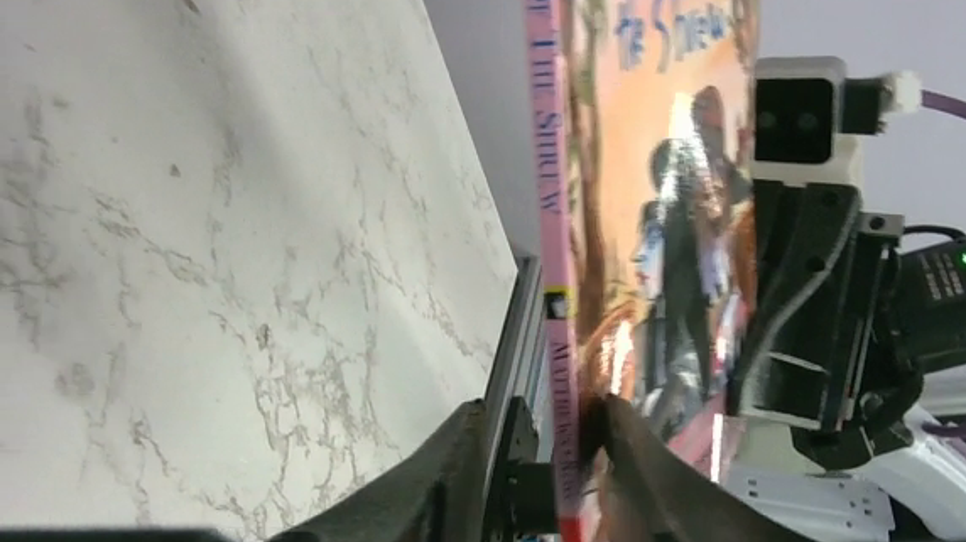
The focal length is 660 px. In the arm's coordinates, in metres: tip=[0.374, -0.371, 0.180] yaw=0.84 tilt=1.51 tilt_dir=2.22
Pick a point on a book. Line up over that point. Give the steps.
Book: pixel (639, 9)
Where the gripper would land: (20, 478)
Error right in the picture ≈ -0.039 m, ignoring height (the point only appears right of the landing spot because of the viewpoint)
Error up in the picture ≈ 0.072 m
Picture right, in the arm's axes = (cos(yaw), sin(yaw)) = (cos(0.84), sin(0.84)) = (0.667, 0.745)
Picture up, in the arm's axes = (-sin(yaw), cos(yaw)) = (-0.745, 0.667)
Move = error right × picture right + error up × picture up = -0.039 × (0.667, 0.745) + 0.072 × (-0.745, 0.667) = (-0.080, 0.019) m
New position = tip + move = (0.374, -0.371) + (-0.080, 0.019) = (0.294, -0.352) m
Distance to move = √((-0.080)² + 0.019²) = 0.082 m
Lined up already (within 0.02 m)? 0.082 ≥ 0.02, so no
